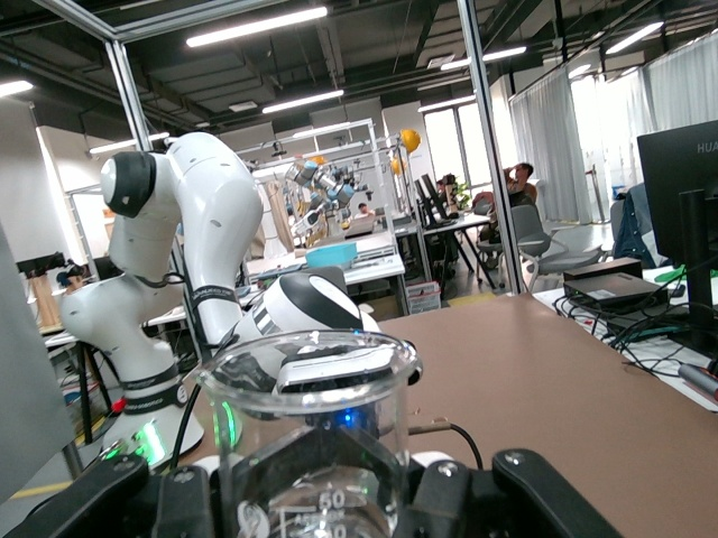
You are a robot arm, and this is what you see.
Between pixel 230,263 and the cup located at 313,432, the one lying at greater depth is pixel 230,263.
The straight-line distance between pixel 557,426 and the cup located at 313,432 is 29.9 in.
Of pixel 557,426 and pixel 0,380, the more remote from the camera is pixel 0,380.
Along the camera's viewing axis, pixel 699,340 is 35.0 in out.
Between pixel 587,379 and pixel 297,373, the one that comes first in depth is pixel 297,373.
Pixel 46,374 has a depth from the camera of 64.8 in.
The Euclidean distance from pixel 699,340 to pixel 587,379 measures 10.2 in.
